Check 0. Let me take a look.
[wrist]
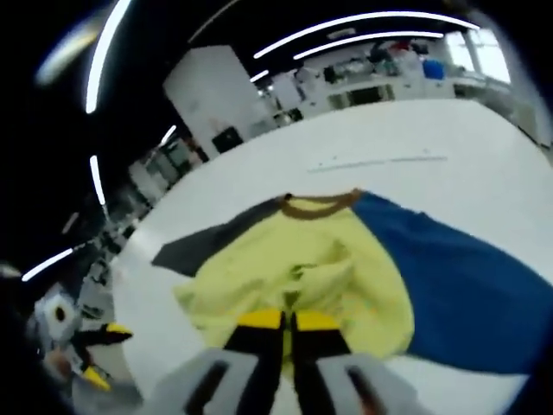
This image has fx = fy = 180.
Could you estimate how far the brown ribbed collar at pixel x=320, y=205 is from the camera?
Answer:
0.9 ft.
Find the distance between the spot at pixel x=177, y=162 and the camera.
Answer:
14.3 ft.
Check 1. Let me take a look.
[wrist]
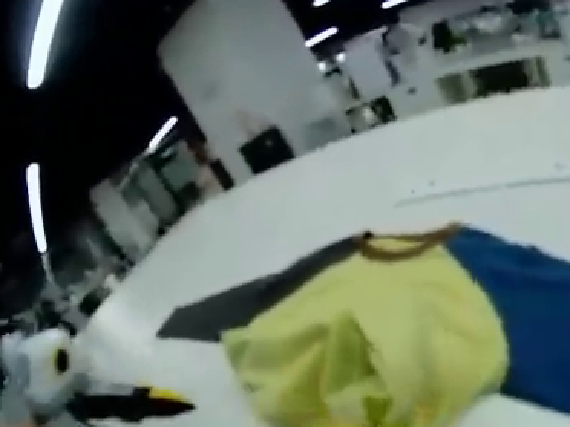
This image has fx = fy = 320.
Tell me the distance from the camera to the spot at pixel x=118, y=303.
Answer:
3.8 ft.
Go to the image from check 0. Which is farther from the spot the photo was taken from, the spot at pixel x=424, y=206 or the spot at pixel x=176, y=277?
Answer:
The spot at pixel x=176, y=277.
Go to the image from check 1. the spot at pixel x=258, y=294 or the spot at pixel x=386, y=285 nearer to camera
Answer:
The spot at pixel x=386, y=285.
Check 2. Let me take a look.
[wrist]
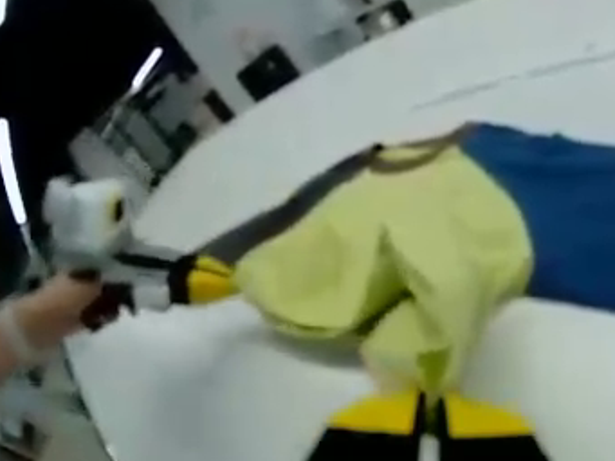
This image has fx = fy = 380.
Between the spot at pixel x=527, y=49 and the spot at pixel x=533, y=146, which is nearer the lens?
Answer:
The spot at pixel x=533, y=146.
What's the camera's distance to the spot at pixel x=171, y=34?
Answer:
9.9 ft.
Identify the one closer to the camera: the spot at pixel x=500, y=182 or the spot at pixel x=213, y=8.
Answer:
The spot at pixel x=500, y=182.
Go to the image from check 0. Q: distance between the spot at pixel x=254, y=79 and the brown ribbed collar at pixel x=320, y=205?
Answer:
17.3 ft.
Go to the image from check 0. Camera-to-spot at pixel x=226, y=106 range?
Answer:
7.5 ft.
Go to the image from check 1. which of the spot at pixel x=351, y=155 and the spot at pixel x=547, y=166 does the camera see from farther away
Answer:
The spot at pixel x=351, y=155.
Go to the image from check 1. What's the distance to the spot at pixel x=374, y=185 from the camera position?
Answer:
2.0 ft.
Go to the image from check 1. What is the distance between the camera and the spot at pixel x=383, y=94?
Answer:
7.5 ft.
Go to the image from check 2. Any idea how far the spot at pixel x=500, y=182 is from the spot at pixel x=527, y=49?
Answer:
0.9 ft.
